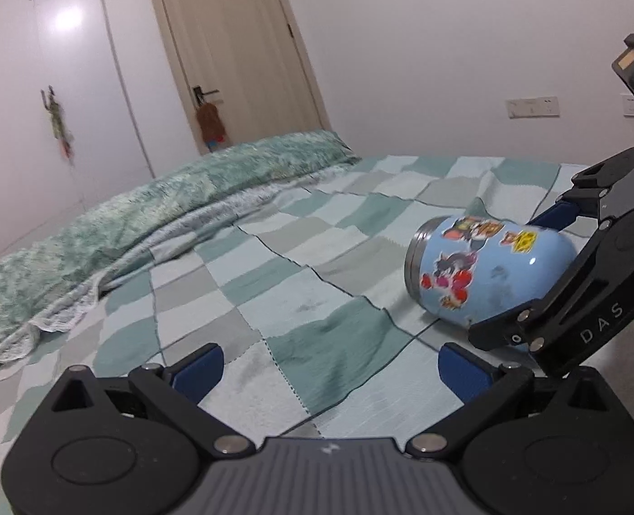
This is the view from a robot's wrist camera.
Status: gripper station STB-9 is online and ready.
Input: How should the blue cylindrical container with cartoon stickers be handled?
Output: It should be gripped firmly but gently around its sides, taking care not to scrape the stickers.
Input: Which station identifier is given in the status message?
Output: Gripper station STB-9
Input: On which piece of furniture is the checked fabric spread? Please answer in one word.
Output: Bed
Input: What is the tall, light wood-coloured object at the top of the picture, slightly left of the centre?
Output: It is a door with a dark handle.
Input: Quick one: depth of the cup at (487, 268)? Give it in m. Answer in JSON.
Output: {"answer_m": 0.18}
